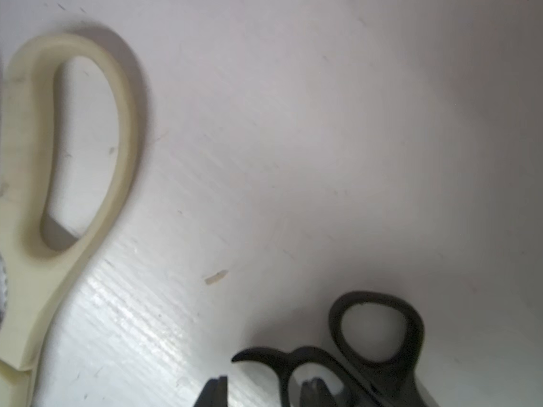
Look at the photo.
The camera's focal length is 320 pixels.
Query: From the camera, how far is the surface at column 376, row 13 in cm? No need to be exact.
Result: 10
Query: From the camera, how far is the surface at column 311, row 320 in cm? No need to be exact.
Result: 10
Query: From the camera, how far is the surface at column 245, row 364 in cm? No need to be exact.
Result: 10
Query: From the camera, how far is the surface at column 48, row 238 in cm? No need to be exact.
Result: 10
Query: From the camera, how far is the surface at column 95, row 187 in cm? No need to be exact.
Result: 9
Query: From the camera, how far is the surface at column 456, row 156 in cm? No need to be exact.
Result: 10
